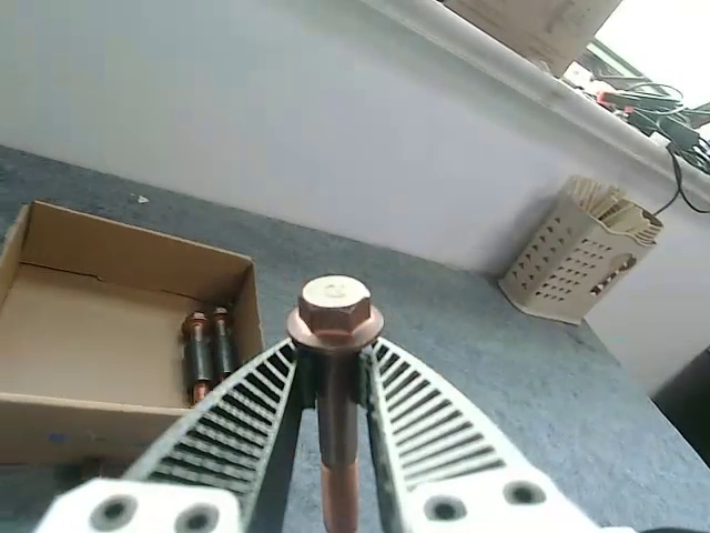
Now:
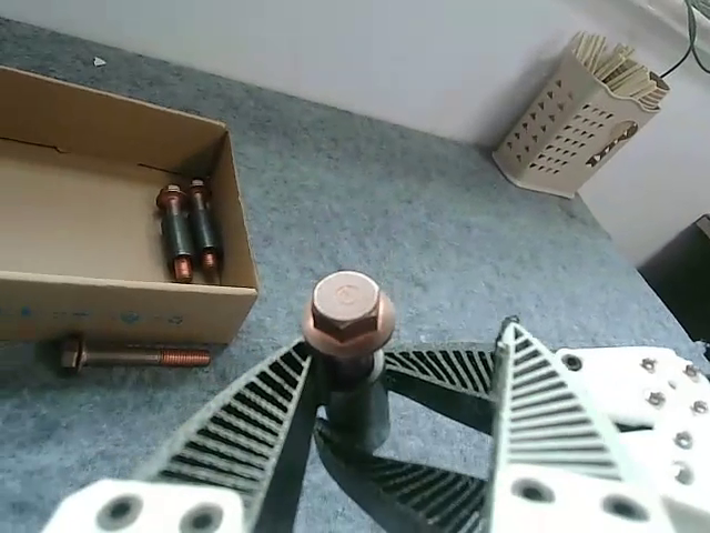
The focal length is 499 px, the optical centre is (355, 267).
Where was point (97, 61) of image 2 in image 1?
[140, 199]
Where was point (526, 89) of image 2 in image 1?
[527, 224]
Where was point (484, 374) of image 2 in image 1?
hidden
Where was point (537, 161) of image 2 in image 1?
[542, 289]
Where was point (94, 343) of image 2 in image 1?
[111, 469]
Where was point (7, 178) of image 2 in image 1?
[49, 304]
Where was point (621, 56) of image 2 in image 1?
[613, 197]
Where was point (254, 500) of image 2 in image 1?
on the gripper
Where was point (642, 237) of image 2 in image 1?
[655, 363]
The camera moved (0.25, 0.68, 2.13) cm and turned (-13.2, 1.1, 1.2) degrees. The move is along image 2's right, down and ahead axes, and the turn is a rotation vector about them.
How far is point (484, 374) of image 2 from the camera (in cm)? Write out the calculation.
Match in image 1: hidden, so can't triangulate
Estimated depth: about 14.6 cm
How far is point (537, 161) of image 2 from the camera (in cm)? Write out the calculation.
Match in image 1: (542, 289)
Lens distortion: small
With the camera's turn undone = (542, 289) rotated by (13.2, -1.1, -1.2) degrees = (533, 169)
Disparity in y = 169 - 161 = 8 px, too small to triangulate
Estimated depth: about 73.9 cm
